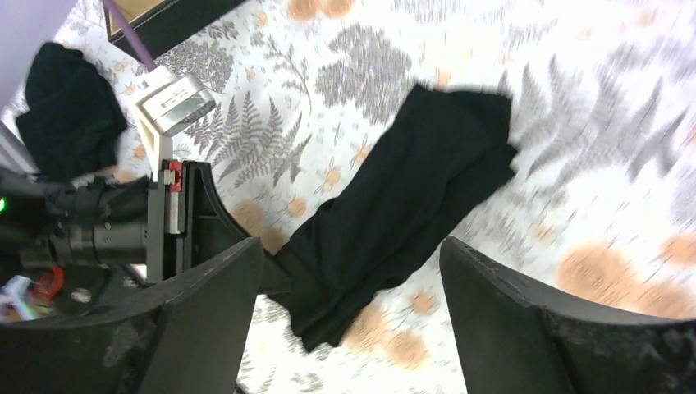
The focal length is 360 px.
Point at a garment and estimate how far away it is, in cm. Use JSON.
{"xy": [433, 170], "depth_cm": 28.0}
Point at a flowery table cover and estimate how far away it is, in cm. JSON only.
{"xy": [308, 65], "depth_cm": 35.8}
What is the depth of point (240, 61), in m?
0.39
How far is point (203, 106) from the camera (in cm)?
24.1
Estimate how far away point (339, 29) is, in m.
0.35
